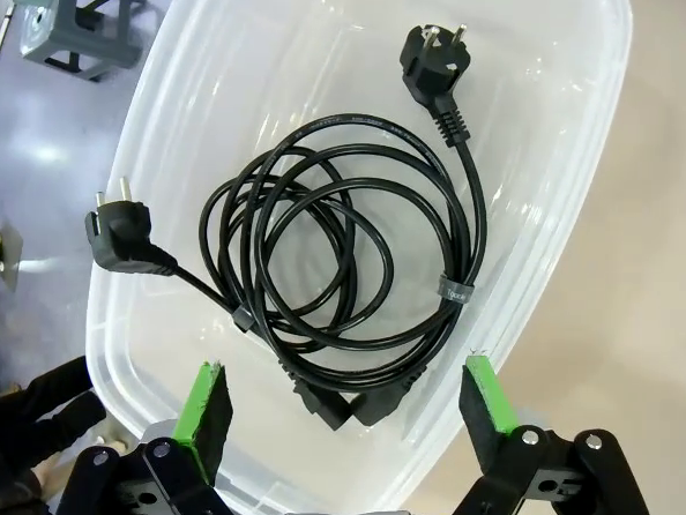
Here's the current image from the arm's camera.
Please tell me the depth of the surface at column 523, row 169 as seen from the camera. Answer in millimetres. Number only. 247
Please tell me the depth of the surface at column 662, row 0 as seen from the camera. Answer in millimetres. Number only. 191
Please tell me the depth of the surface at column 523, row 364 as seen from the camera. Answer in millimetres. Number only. 263
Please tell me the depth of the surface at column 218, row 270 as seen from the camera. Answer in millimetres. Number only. 282
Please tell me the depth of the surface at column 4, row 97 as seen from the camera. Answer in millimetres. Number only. 1787
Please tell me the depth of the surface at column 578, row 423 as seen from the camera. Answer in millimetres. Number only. 254
